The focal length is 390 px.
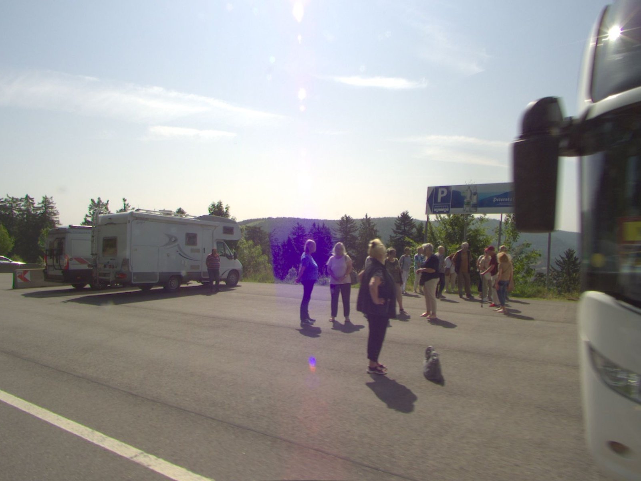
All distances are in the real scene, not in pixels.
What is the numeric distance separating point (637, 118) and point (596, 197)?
461 millimetres

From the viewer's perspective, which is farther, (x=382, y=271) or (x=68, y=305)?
(x=68, y=305)

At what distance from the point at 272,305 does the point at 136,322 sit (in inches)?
157

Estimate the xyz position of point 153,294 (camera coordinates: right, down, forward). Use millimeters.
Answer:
(-6077, 1906, 14020)

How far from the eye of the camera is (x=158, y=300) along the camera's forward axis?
1246cm

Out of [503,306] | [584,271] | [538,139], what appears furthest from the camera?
[503,306]

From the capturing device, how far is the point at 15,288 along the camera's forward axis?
16180 mm

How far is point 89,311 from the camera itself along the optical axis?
10.1 meters

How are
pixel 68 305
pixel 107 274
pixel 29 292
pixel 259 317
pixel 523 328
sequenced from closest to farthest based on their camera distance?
pixel 523 328 < pixel 259 317 < pixel 68 305 < pixel 107 274 < pixel 29 292

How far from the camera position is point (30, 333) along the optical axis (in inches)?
281

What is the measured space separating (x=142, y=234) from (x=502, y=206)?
14057mm

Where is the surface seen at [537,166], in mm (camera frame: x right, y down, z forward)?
(932, -305, 1738)

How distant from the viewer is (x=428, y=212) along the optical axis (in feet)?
59.4

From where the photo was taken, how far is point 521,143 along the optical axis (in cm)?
177

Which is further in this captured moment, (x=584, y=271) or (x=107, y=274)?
(x=107, y=274)

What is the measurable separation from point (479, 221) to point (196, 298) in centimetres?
1325

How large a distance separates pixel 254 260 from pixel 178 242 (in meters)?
17.9

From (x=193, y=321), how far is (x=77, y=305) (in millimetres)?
4835

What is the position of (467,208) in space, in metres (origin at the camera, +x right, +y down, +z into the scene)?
(6.27, -1.33, 17.20)

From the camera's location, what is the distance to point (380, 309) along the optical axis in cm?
482

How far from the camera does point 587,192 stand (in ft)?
7.42

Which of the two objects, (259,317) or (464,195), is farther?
(464,195)

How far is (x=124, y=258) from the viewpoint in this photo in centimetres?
1318
